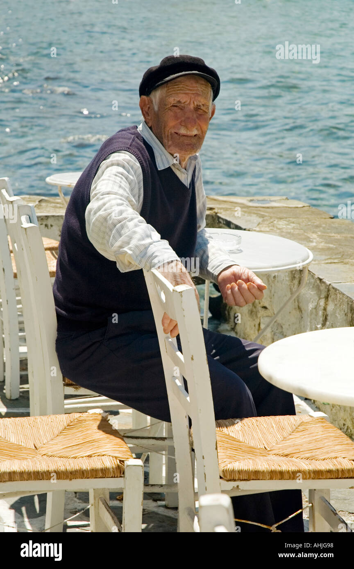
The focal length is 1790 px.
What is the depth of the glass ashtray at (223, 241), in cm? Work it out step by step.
Endpoints: (208, 236), (241, 239)
Physical span: about 10.2 cm
Span in the image = sqrt((241 - 208)^2 + (239 - 236)^2) = 33 px
Distance from the camera = focal length * physical span / span in the image = 1790 * 10.2 / 33 = 553.3 cm
